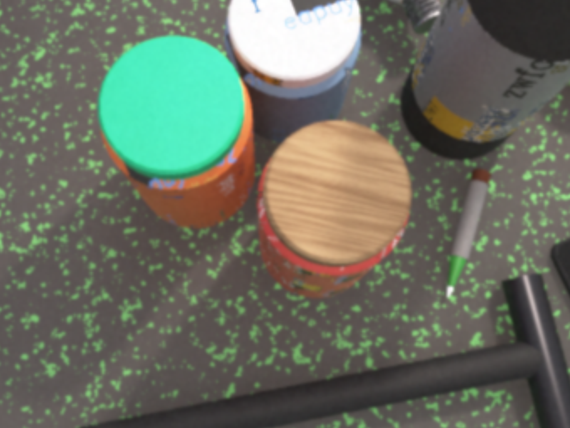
Q1. Along the viewing direction, how far away is the hammer at (371,390)?
A1. 0.405 m.

Q2. Give me the direct distance from the jar at (292,44) to the hammer at (371,390).
A2. 0.226 m.

Q3. What's the depth of the jar at (292,44) in this frame?
A3. 0.371 m.

Q4. Along the viewing direction, how far away is point (463,405)?
A4. 0.429 m.

Q5. ok so point (549,116) and point (310,220), which one is further away from the camera in this shot
A5. Point (549,116).

Q6. Depth of point (165,126) from the viewer?
A6. 0.333 m.

